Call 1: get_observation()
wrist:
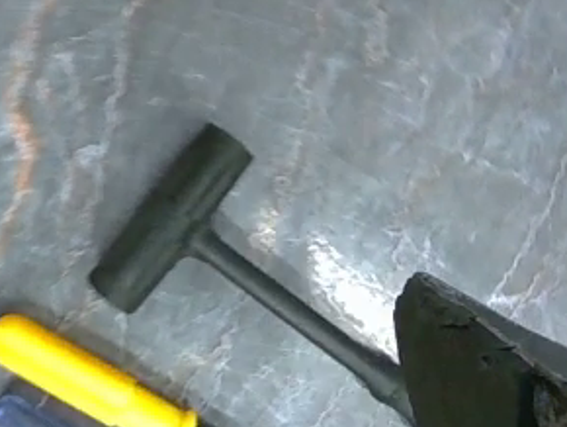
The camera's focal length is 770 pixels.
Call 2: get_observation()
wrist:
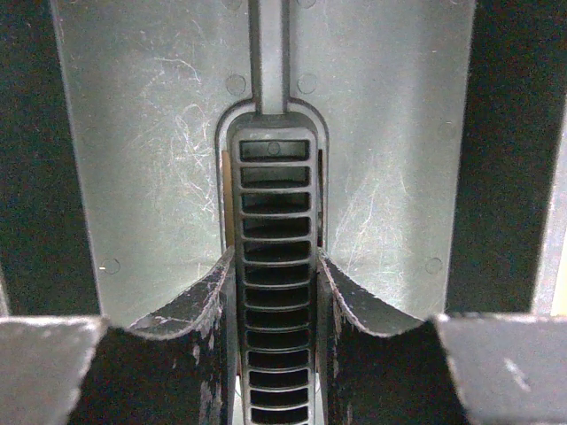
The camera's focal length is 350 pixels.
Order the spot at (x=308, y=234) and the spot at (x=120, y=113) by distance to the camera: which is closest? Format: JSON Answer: {"estimate": "spot at (x=308, y=234)"}
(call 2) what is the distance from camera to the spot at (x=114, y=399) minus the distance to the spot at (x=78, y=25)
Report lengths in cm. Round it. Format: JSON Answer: {"estimate_cm": -11}
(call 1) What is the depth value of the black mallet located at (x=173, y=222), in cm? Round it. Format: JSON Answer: {"estimate_cm": 26}
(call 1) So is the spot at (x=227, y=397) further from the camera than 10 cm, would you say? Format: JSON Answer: {"estimate": true}
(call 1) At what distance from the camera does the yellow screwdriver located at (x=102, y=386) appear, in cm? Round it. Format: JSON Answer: {"estimate_cm": 27}
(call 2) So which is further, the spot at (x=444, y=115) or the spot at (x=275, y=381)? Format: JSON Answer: {"estimate": "spot at (x=444, y=115)"}
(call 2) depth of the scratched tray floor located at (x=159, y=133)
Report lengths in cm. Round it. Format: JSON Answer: {"estimate_cm": 15}
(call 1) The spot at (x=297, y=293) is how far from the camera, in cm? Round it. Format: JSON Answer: {"estimate_cm": 29}
